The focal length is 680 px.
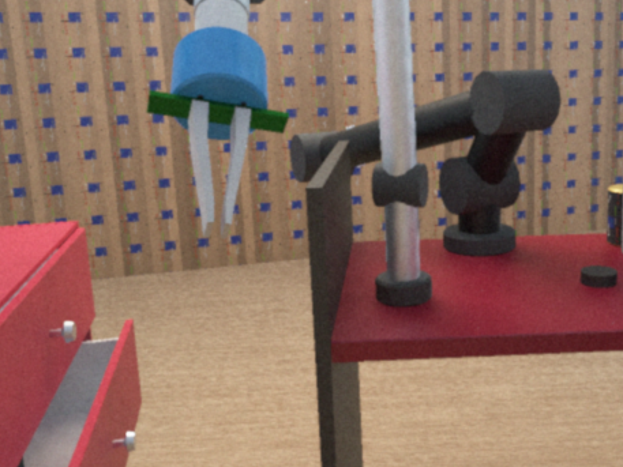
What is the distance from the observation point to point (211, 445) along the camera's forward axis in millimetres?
2100

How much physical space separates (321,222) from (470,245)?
460mm

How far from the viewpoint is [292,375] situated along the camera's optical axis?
98.75 inches

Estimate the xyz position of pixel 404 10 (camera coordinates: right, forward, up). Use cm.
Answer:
(12.2, 88.9, 29.9)

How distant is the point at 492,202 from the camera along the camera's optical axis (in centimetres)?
121.4

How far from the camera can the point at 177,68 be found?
0.569 metres

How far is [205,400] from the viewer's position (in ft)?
7.810

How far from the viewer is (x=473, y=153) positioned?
3.858ft

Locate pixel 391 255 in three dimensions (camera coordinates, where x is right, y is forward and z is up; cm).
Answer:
(11.7, 99.4, -3.2)

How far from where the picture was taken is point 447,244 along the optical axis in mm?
1251

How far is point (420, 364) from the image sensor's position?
2.495 m

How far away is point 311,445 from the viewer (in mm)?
2039

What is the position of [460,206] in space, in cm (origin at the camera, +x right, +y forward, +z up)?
(26.8, 121.4, 4.9)
